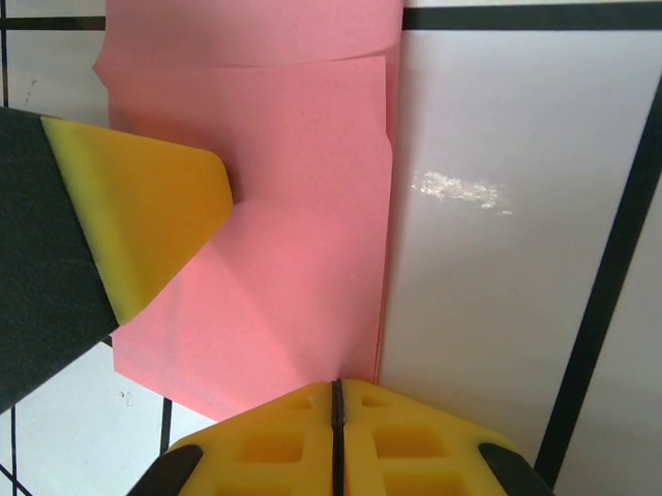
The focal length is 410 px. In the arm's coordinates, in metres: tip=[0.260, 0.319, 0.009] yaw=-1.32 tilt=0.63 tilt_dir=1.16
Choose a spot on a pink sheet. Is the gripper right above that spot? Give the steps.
Pink sheet: pixel (272, 310)
Spot straight below the gripper: (343, 399)
Error right in the image ~ -0.019 m
Error up in the image ~ 0.020 m
Image right, in the arm's axes = (cos(yaw), sin(yaw)) = (cos(-1.32), sin(-1.32)) = (0.248, -0.969)
Image up, in the arm's axes = (-sin(yaw), cos(yaw)) = (0.969, 0.248)
Move = error right * image right + error up * image up = -0.019 * (0.248, -0.969) + 0.020 * (0.969, 0.248) = (0.015, 0.023) m
New position = tip + move = (0.260, 0.319) + (0.015, 0.023) = (0.275, 0.342) m
Distance to move = sqrt(0.015**2 + 0.023**2) = 0.027 m
Lined up (within 0.02 m)? 0.027 >= 0.02, so no
